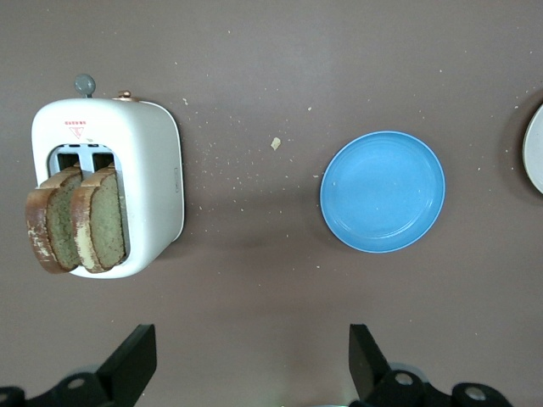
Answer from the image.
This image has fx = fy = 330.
Which one is farther, camera-wise: point 238,234 or point 84,190? Answer in a sentence.
=> Comparing point 238,234 with point 84,190, the object at greater depth is point 238,234.
How far away does point 190,342 sit from the point where this was shot? Answer in a sentence.
=> By my estimate, point 190,342 is 24.6 inches from the camera.
Compute the depth of point 355,54 in camera coordinates. Answer in a sentence.
=> Point 355,54 has a depth from the camera of 19.4 inches.
camera to point 126,137 distance pls
Answer in a sentence.
=> The distance between the camera and point 126,137 comes out to 14.8 inches.
Distance of point 126,137 relative to point 84,190? Answer in a sentence.
=> The distance from point 84,190 to point 126,137 is 3.1 inches.
How far do you reckon point 372,103 is from point 238,234? Answer in a sentence.
=> In the real scene, point 372,103 and point 238,234 are separated by 12.0 inches, point to point.
